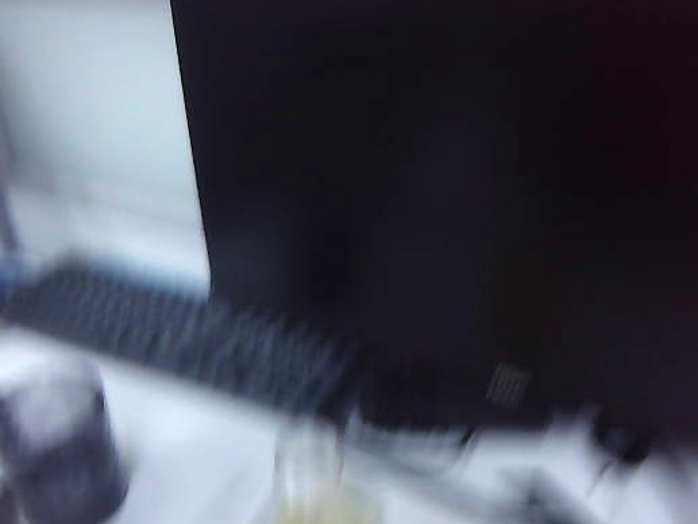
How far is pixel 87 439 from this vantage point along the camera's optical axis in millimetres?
399

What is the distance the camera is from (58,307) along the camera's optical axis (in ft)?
2.16

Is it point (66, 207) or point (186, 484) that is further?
point (66, 207)

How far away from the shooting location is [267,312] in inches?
20.77

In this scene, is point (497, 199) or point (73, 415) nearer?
point (497, 199)

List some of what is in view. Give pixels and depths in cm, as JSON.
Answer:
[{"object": "bottle", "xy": [315, 505], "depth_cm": 27.3}]

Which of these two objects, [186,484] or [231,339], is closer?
[186,484]

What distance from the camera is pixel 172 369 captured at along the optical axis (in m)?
0.56

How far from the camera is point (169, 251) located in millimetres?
702

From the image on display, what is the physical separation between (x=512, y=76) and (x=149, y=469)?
388 millimetres

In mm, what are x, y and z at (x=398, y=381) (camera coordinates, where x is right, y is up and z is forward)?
(41, -98, 511)

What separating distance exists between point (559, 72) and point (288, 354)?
0.35 meters

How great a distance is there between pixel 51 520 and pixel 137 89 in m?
0.42

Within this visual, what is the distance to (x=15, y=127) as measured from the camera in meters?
0.77

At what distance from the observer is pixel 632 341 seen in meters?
0.36

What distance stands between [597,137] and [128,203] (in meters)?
0.54

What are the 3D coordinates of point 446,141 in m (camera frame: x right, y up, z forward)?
(0.058, 0.072, 0.365)

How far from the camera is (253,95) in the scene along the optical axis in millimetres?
428
